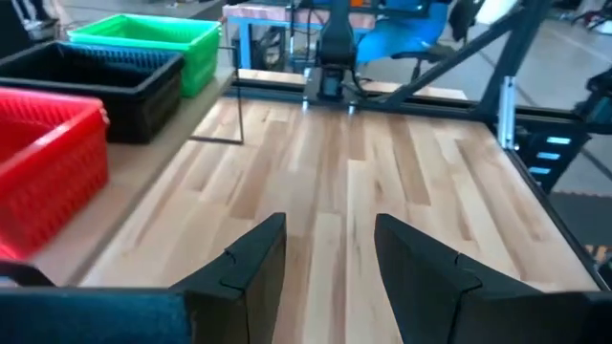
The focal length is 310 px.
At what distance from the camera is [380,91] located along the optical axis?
2.532ft

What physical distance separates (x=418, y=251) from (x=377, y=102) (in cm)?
69.0

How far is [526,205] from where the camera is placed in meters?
0.503

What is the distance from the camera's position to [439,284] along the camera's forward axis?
0.067 meters

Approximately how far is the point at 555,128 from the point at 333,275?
681mm

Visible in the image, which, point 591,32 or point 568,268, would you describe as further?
point 591,32

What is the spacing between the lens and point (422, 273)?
74 mm

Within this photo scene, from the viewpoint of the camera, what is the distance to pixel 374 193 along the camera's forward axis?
0.506 m

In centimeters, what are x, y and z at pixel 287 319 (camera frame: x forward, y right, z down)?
(33.4, -2.3, 15.7)

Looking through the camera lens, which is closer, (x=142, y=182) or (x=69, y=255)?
(x=69, y=255)

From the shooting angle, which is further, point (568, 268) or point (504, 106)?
point (504, 106)

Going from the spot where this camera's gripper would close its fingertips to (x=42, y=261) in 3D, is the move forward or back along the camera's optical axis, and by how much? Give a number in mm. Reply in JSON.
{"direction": "forward", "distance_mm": 92}

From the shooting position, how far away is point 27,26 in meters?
3.072

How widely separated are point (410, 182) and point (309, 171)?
176 millimetres

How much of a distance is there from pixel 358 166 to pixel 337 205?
0.372ft

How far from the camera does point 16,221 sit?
17.6 centimetres

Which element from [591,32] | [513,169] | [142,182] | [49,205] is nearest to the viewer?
[49,205]

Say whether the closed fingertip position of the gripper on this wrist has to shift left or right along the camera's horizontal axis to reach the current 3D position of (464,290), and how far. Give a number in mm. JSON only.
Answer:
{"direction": "right", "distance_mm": 20}

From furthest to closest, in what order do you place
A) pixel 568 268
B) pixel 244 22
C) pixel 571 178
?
pixel 571 178
pixel 244 22
pixel 568 268

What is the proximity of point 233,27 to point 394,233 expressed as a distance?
76.07 inches

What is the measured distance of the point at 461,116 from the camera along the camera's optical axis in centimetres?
72.6

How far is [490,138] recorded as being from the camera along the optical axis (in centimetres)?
67.3

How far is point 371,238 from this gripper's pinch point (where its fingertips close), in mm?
337

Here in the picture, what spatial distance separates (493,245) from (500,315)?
0.454m

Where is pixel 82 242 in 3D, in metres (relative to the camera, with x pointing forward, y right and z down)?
(0.218, -0.160, 0.048)

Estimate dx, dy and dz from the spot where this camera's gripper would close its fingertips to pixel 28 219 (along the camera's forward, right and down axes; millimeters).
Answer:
(74, -178, 8)

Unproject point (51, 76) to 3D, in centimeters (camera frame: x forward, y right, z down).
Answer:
(35.6, -29.9, -11.4)
